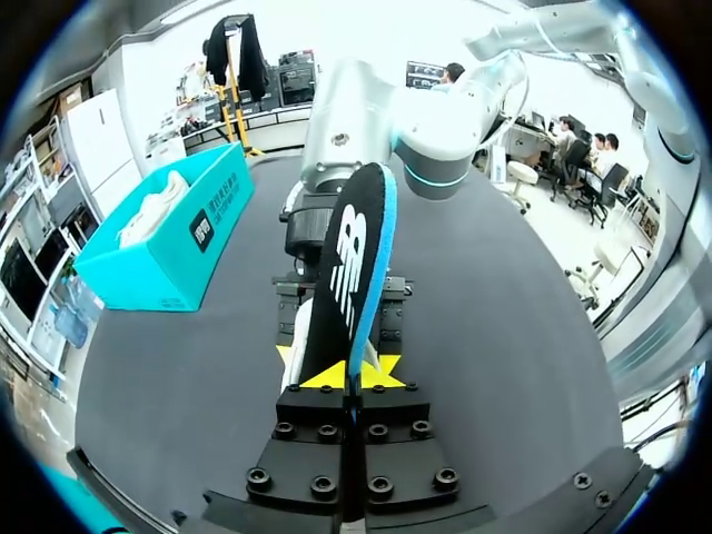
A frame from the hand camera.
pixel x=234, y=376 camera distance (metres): 0.237
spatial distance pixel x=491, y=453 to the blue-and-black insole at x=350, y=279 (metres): 0.251
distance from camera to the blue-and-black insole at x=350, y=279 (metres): 0.105
